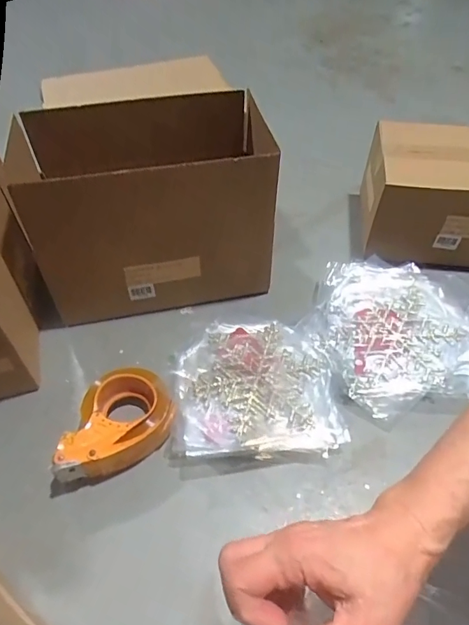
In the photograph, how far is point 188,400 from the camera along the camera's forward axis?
0.604 metres

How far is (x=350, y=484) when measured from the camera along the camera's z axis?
1.884 ft

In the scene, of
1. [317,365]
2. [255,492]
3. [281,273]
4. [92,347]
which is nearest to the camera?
[255,492]

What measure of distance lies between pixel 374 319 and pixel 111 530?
0.467 metres

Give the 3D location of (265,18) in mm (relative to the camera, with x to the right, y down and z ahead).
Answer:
(66, -629, 978)

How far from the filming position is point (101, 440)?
544 millimetres

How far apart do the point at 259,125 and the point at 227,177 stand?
0.131m

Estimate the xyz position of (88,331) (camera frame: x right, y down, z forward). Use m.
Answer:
(-0.232, 0.031, 0.723)

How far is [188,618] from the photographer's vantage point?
0.467m

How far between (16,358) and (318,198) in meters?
0.951

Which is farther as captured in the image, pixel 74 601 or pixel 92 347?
pixel 92 347

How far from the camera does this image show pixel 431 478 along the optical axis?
314 millimetres

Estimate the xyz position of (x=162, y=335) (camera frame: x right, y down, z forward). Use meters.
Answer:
(-0.117, 0.037, 0.731)

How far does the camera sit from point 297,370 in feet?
2.083

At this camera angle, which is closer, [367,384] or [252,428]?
[252,428]

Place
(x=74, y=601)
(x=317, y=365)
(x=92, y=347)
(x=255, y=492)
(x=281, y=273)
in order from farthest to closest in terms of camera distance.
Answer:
(x=281, y=273)
(x=92, y=347)
(x=317, y=365)
(x=255, y=492)
(x=74, y=601)

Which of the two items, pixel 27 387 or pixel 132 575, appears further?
pixel 27 387

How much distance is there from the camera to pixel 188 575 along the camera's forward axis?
500mm

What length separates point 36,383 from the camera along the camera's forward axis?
0.654 m

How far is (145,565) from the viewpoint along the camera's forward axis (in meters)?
0.506

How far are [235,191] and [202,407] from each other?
303 mm

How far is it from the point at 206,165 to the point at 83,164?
0.878 ft

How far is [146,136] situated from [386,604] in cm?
70.3
